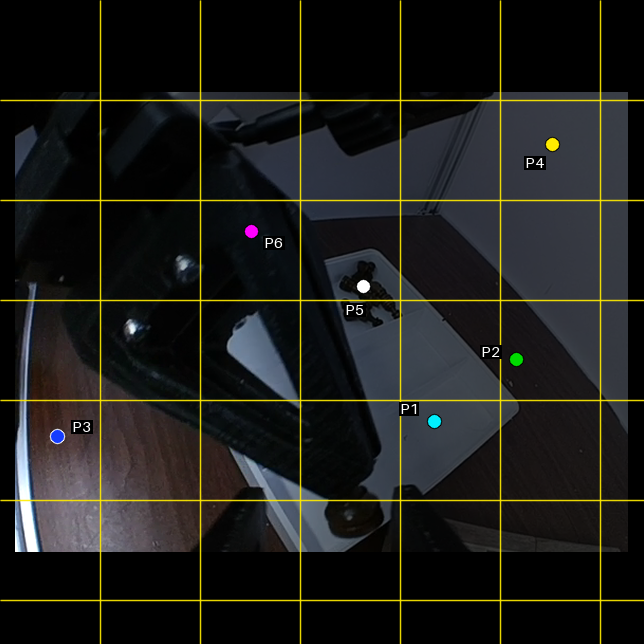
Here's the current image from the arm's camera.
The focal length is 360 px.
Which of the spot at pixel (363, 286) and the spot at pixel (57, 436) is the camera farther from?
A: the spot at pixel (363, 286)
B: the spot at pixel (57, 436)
A: the spot at pixel (363, 286)

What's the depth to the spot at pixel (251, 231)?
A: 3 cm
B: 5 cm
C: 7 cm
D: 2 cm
C: 7 cm

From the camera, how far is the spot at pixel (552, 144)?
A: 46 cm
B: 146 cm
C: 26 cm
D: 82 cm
A: 46 cm

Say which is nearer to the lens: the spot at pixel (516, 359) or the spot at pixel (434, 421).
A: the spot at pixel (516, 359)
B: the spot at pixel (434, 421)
B: the spot at pixel (434, 421)

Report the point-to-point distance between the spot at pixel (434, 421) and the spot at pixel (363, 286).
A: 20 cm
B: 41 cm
A: 20 cm

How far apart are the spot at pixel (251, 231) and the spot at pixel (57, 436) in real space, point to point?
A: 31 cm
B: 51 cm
A: 31 cm

